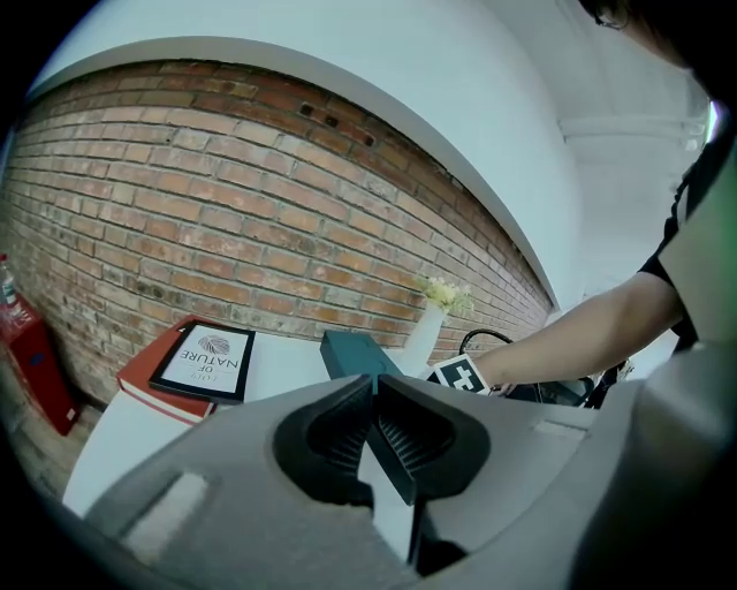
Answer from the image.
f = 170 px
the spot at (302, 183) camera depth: 389 mm.
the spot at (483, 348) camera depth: 1034 mm.
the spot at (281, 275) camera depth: 438 mm.
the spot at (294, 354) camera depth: 429 mm.
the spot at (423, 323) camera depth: 545 mm.
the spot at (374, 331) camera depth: 613 mm.
